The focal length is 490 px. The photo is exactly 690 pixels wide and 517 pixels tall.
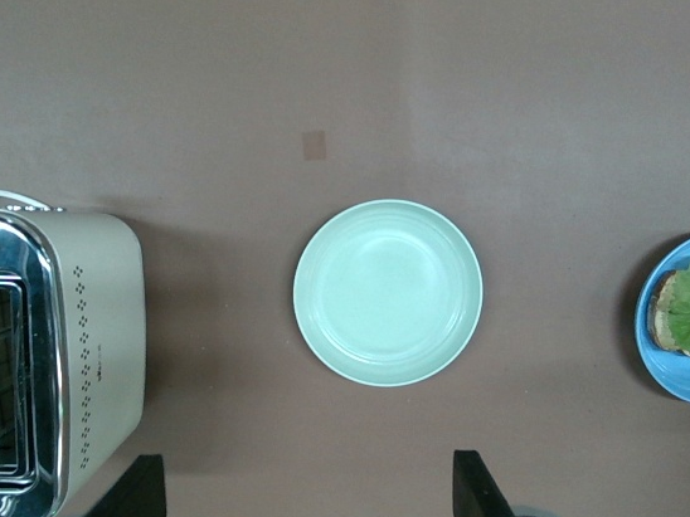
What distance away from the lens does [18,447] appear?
1.174 ft

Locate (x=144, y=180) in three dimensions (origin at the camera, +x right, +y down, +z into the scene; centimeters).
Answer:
(-21.3, -8.3, 51.9)

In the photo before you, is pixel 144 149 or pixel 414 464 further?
pixel 414 464

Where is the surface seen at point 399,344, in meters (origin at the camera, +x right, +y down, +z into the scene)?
(0.060, 0.094, 0.534)

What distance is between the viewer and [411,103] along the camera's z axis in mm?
522

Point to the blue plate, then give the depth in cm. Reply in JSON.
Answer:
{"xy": [679, 375], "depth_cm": 54.3}

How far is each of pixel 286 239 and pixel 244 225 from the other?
47 millimetres

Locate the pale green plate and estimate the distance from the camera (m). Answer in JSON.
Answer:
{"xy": [388, 293], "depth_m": 0.530}

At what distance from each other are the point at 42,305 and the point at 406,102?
387 mm

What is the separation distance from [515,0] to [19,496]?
640 mm

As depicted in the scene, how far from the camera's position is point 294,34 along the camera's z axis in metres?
0.513

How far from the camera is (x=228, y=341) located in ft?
1.759

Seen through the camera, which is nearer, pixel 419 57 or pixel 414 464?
pixel 419 57

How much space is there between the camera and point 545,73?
52.5 centimetres

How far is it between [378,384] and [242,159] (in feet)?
0.925

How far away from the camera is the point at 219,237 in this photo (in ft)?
1.727

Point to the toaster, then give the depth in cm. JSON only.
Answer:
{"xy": [88, 351], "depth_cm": 38.8}

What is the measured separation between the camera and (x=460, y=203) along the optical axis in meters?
0.533

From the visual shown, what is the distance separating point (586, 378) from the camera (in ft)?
1.815
